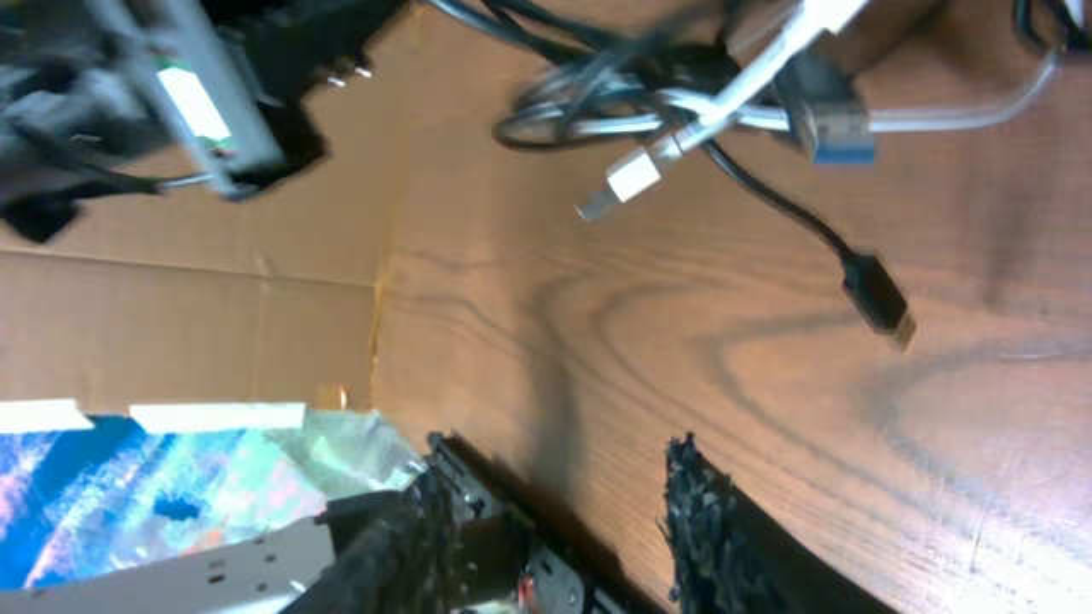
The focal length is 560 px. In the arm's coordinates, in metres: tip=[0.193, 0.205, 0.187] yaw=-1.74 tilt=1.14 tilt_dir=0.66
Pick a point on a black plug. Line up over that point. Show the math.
Black plug: at (893, 323)
Where the gripper would land: (1011, 472)
Error right in the image ≈ -0.028 m
Error up in the image ≈ 0.059 m
Image right, in the arm's axes = (cos(yaw), sin(yaw)) = (cos(-1.74), sin(-1.74)) = (-0.168, -0.986)
Image up, in the arm's axes = (-sin(yaw), cos(yaw)) = (0.986, -0.168)
Move = error right × image right + error up × image up = -0.028 × (-0.168, -0.986) + 0.059 × (0.986, -0.168) = (0.063, 0.018) m
Goal = tip + move = (0.193, 0.205) + (0.063, 0.018) = (0.256, 0.223) m
Length of the move = √(0.063² + 0.018²) = 0.066 m
Lined up already (within 0.02 m)? 0.066 ≥ 0.02, so no
